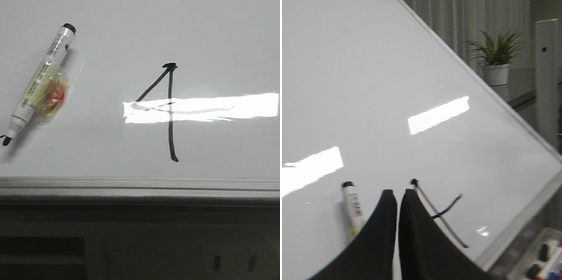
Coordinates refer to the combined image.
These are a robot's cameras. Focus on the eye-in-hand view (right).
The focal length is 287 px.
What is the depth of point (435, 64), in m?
0.603
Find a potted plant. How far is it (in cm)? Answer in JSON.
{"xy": [497, 58], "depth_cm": 187.1}
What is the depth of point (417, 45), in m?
0.617
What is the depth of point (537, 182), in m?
0.510
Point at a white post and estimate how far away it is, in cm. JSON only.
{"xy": [547, 76], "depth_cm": 57.3}
